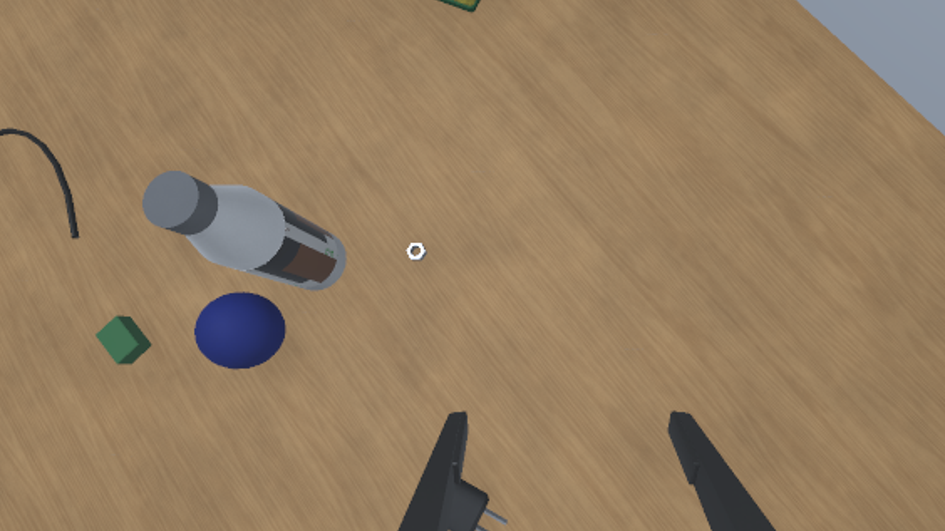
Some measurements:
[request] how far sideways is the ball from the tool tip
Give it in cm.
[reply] I'd say 20.3 cm to the left.
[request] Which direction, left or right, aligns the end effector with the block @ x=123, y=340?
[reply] My answer: left.
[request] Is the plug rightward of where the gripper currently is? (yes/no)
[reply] No
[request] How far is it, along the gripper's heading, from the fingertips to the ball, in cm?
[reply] 16.9 cm.
